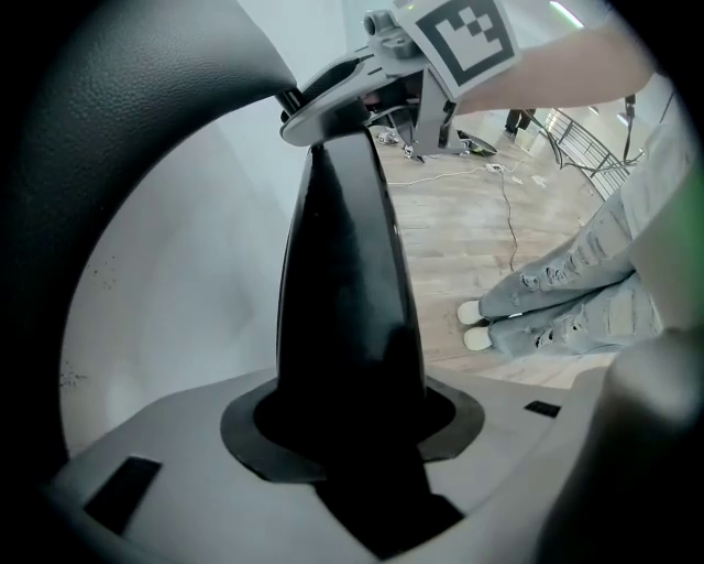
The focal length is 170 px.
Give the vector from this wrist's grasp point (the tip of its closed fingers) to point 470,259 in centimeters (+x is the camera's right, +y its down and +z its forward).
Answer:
(61.0, -16.2, 64.8)

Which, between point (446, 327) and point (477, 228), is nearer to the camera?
point (446, 327)

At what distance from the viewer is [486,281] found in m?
0.705

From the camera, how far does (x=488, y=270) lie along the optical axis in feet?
2.376

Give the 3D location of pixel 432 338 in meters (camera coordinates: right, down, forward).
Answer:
(0.343, 0.248, 0.643)

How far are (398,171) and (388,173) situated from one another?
81 millimetres

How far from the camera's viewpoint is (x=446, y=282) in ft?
2.387

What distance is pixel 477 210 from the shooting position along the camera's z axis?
877 mm

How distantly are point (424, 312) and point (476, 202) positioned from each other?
879 mm

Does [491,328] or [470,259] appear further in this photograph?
[470,259]

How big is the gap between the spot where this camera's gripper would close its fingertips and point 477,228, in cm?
109.3

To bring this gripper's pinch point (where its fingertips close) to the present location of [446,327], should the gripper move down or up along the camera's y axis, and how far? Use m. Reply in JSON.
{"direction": "down", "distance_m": 0.153}

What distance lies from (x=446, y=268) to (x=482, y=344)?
0.387 meters

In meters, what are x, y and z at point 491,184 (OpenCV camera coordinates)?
(1.106, -0.762, 0.981)

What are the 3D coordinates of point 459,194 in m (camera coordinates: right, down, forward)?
(0.728, -0.583, 0.940)

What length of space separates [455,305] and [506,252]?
508mm

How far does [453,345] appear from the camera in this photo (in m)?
0.620

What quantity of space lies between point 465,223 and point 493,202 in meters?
0.398

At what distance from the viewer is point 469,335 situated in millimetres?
602

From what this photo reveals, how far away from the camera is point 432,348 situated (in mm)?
628

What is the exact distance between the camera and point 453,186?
97.1cm

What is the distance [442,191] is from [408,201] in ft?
0.916

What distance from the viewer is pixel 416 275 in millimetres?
757
